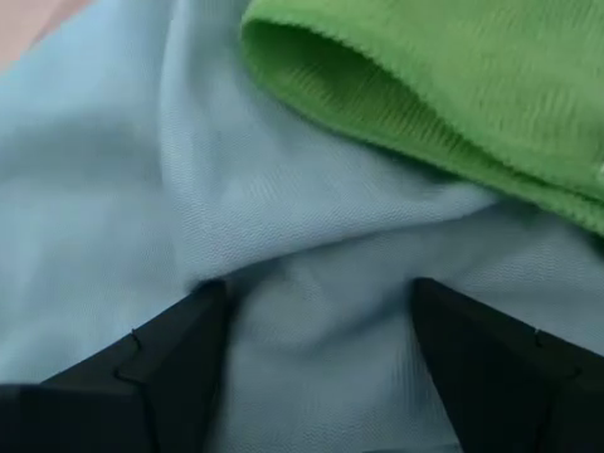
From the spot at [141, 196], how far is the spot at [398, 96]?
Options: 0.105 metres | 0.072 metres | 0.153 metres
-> 0.072 metres
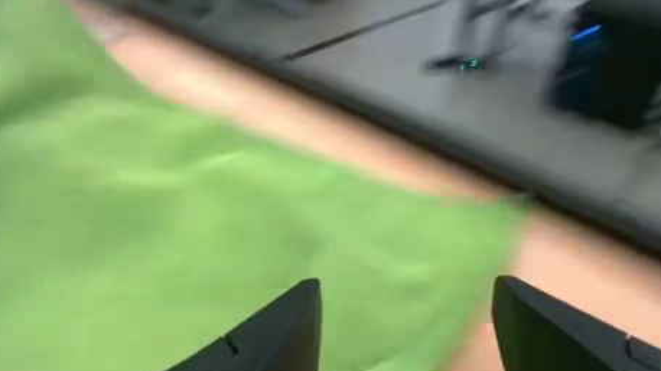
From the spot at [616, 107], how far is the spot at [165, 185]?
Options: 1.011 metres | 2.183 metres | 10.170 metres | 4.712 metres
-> 2.183 metres
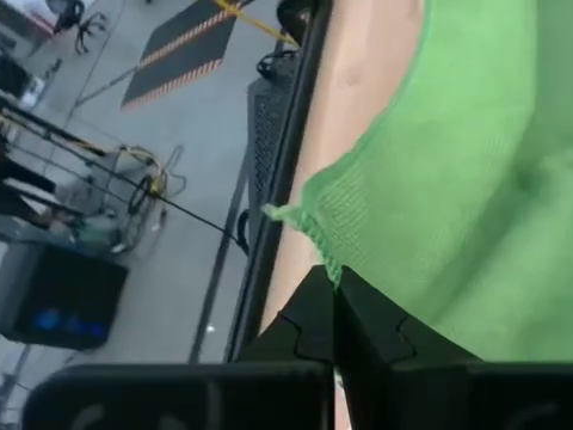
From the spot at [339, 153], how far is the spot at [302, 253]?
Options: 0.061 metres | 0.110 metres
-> 0.110 metres
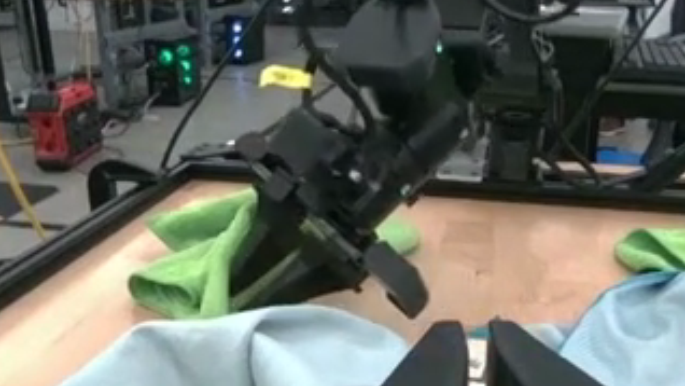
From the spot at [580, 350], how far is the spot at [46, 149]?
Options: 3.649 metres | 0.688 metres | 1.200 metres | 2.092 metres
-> 3.649 metres
